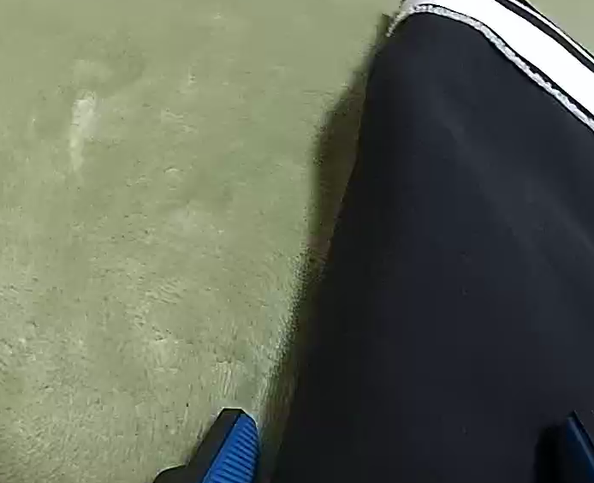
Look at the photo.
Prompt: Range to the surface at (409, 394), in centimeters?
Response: I'd say 10.5 centimeters.

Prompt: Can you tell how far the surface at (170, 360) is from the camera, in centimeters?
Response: 11.8 centimeters.

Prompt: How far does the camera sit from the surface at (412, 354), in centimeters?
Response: Roughly 10.9 centimeters.

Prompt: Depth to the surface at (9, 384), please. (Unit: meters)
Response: It's about 0.100 meters away.

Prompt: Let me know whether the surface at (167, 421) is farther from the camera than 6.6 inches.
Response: nope

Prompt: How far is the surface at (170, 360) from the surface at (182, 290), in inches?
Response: I'd say 0.7 inches.

